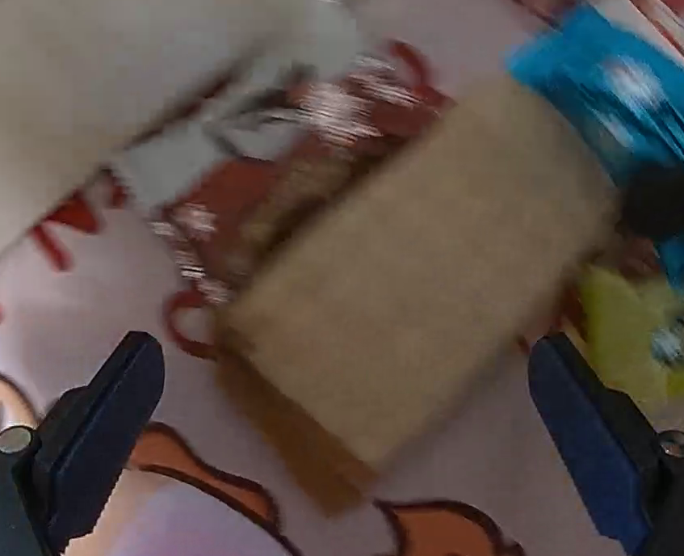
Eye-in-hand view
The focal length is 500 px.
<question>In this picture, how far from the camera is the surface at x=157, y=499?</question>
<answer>12.1 cm</answer>
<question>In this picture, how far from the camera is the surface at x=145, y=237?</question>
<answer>13.4 cm</answer>
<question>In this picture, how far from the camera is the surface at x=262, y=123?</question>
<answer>12.4 cm</answer>
